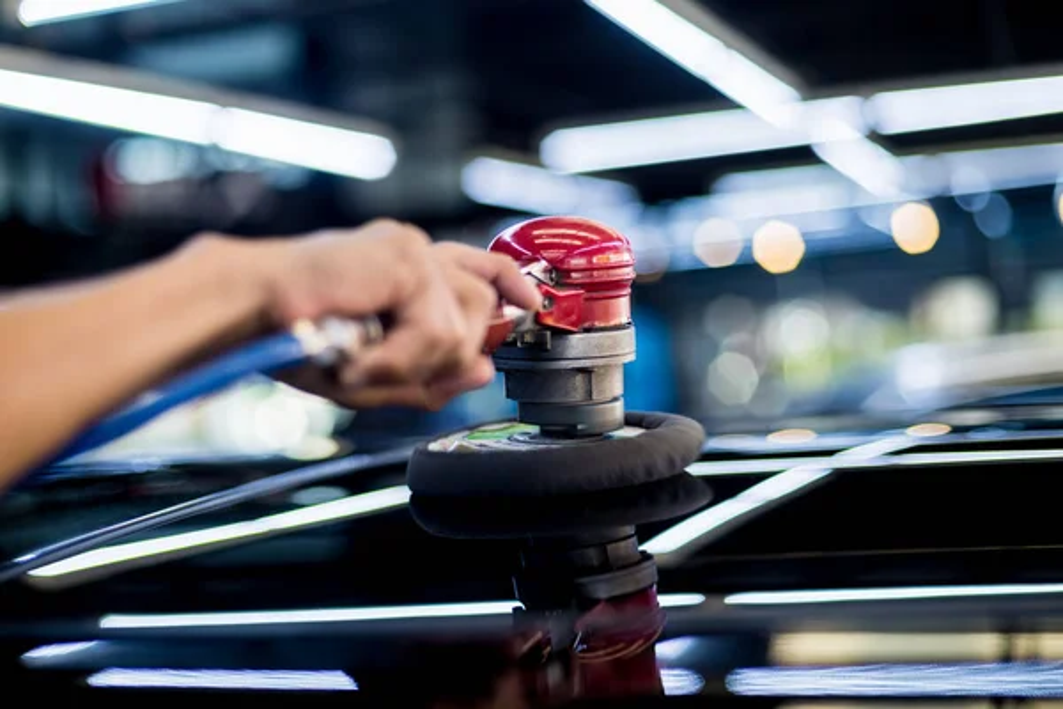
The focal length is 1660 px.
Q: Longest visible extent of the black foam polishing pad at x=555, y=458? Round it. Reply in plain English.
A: The physical length of the black foam polishing pad at x=555, y=458 comes to roughly 0.16 m.
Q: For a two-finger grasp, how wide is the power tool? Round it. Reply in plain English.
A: The power tool is approximately 0.15 m in width.
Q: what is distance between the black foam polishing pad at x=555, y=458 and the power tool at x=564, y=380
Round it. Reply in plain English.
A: The real-world distance between the black foam polishing pad at x=555, y=458 and the power tool at x=564, y=380 is approximately 0.05 m.
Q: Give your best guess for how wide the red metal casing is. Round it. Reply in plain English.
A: The width across the red metal casing works out to 0.08 m.
